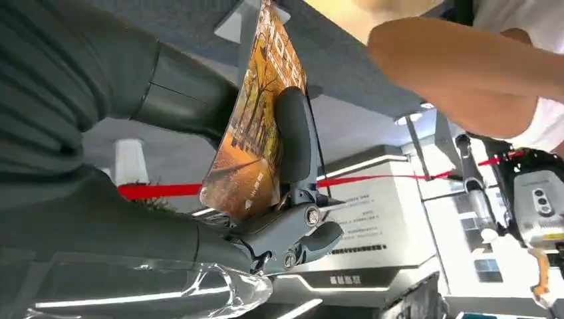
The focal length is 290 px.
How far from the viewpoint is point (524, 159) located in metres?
1.613

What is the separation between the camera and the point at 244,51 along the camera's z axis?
4.592 ft

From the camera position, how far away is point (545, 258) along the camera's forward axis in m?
1.439

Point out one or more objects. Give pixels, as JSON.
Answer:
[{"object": "card", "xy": [256, 127]}]

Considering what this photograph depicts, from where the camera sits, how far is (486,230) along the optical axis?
164.9cm

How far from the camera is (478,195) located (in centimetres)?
166.4

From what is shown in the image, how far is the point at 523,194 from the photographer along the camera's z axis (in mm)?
1459
